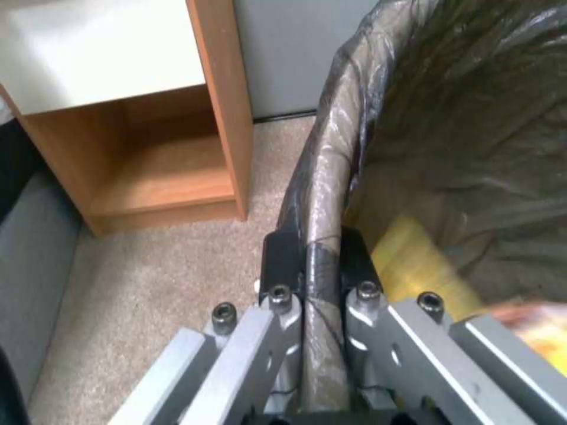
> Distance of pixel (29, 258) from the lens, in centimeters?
I'd say 60.8 cm.
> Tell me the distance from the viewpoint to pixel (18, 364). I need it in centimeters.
54.2 cm.
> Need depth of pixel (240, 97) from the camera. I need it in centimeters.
78.0 cm or so.
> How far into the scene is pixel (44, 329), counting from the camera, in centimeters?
I'd estimate 61.7 cm.
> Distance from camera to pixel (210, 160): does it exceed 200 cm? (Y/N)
N
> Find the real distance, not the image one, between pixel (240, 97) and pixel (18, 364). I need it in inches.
Straight line: 25.1 in.
